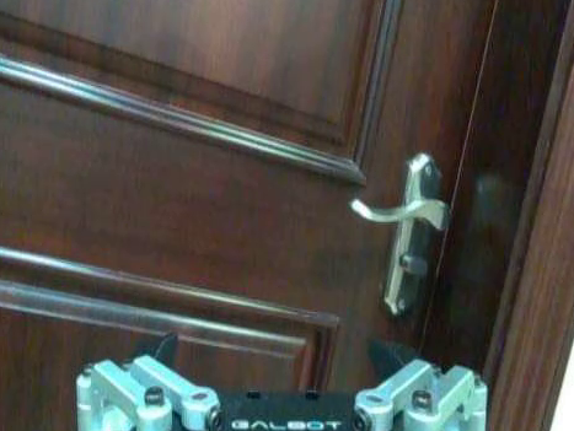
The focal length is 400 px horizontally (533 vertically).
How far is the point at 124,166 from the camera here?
0.40 metres

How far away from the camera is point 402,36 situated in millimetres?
461

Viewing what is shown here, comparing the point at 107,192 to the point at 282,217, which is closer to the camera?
the point at 107,192

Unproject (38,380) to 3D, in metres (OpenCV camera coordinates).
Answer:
(-0.262, 0.130, 0.402)

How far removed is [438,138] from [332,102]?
5.37 inches

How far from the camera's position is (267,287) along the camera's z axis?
456mm

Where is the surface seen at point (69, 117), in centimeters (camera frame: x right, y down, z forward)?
(-21.3, -7.2, 37.5)

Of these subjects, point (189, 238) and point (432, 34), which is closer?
point (189, 238)

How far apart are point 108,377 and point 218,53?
1.022 ft

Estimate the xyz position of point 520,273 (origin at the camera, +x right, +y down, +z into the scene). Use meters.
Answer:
(0.230, 0.043, 0.416)

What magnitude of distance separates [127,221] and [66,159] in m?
0.07

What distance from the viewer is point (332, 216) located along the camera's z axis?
0.47 metres

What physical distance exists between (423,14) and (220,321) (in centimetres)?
34.6

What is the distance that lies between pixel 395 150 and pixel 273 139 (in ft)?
0.48

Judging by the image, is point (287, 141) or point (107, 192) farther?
point (287, 141)

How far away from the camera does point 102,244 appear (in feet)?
1.31

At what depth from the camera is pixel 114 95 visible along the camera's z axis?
385 millimetres

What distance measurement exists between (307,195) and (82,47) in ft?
0.85

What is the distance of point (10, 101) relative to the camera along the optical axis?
1.178ft

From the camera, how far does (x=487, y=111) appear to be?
47.2 centimetres

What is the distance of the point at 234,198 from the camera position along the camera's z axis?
0.43 metres
